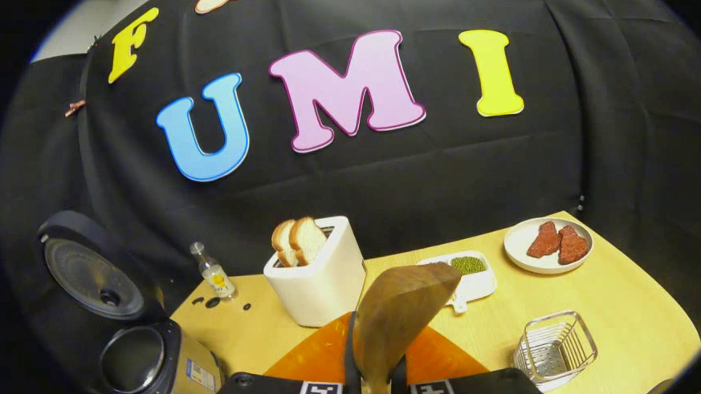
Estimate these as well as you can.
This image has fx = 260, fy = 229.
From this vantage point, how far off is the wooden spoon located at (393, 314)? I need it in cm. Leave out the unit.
8

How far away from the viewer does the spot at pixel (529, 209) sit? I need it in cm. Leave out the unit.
70

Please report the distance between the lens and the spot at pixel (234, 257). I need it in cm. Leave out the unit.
76

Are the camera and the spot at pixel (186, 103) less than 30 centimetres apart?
no

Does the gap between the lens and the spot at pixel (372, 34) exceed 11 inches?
yes

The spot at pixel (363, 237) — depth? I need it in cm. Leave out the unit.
73

